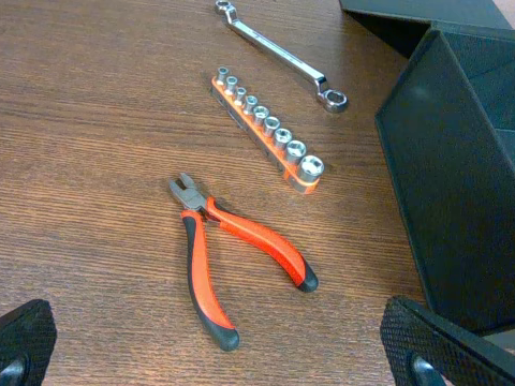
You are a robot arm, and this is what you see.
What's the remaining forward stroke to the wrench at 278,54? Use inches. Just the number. 10
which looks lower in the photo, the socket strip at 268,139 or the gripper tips The gripper tips.
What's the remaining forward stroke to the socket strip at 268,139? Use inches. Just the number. 7
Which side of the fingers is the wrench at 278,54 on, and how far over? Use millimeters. 51 to the right
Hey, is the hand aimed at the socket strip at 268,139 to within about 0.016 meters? No.
